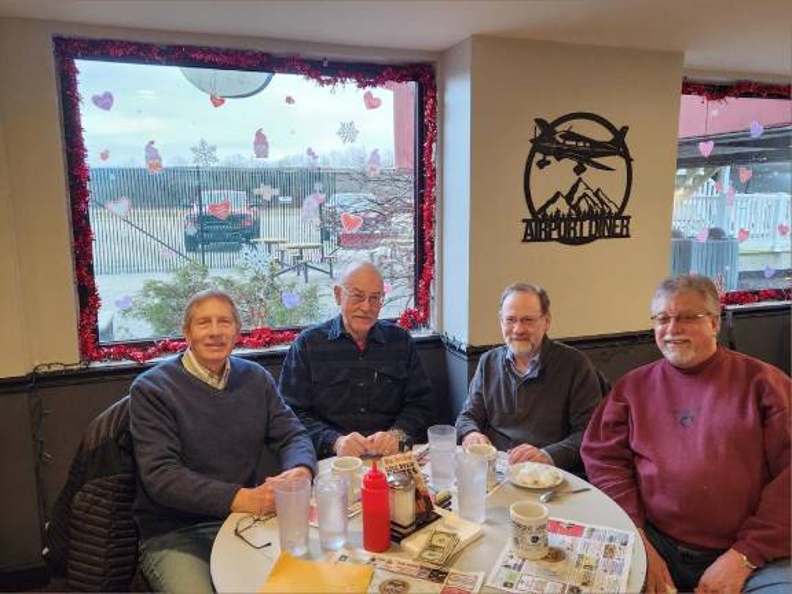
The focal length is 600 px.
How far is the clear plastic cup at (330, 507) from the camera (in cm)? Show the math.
Opposite edges: (330, 472), (332, 551)
True span ≈ 17.2 cm
Span in the image = sqrt((332 - 330)^2 + (551 - 472)^2) = 79 px
Depth = focal length * true span / span in the image = 600 * 17.2 / 79 = 130.6 cm
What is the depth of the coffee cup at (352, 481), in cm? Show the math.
Opposite edges: (350, 456), (350, 505)
True span ≈ 13.0 cm
Span in the image = 505 - 456 = 49 px
Depth = focal length * true span / span in the image = 600 * 13.0 / 49 = 159.2 cm
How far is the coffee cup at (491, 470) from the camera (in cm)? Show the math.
Opposite edges: (471, 445), (494, 487)
True span ≈ 13.5 cm
Span in the image = sqrt((494 - 471)^2 + (487 - 445)^2) = 48 px
Depth = focal length * true span / span in the image = 600 * 13.5 / 48 = 168.8 cm
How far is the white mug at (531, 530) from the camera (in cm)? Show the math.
Opposite edges: (529, 500), (529, 559)
True span ≈ 12.5 cm
Span in the image = 559 - 500 = 59 px
Depth = focal length * true span / span in the image = 600 * 12.5 / 59 = 127.1 cm
